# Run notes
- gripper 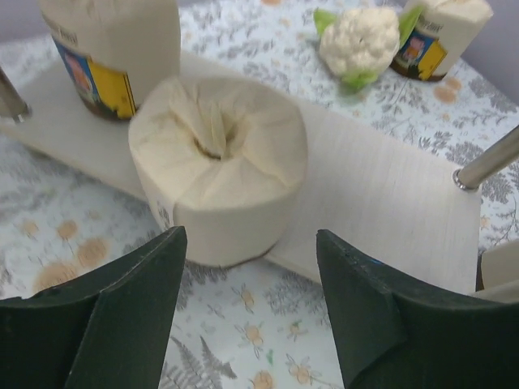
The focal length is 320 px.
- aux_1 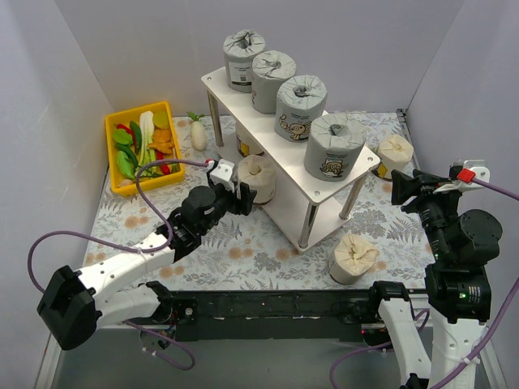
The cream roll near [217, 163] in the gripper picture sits 192 millimeters from the camera.
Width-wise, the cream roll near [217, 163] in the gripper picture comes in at 108 millimeters.
